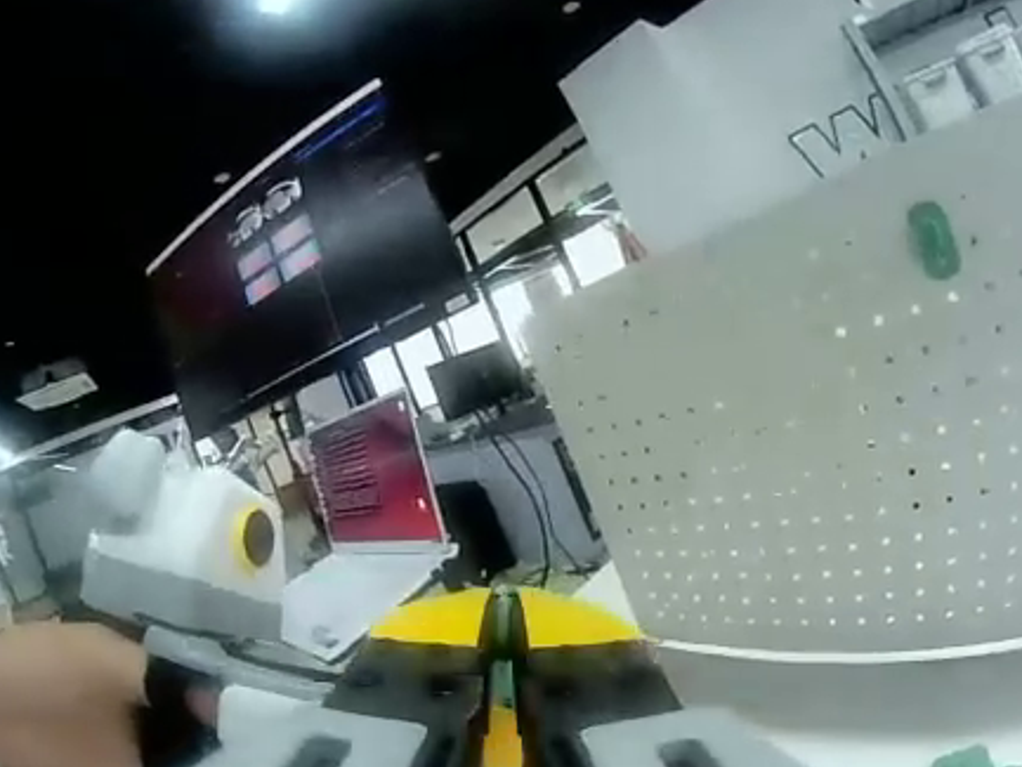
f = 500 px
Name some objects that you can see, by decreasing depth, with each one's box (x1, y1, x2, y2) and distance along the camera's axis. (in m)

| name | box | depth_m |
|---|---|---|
| black computer monitor | [427, 342, 529, 420] | 2.924 |
| laptop | [281, 392, 458, 661] | 0.777 |
| large black display screen | [149, 85, 463, 434] | 0.648 |

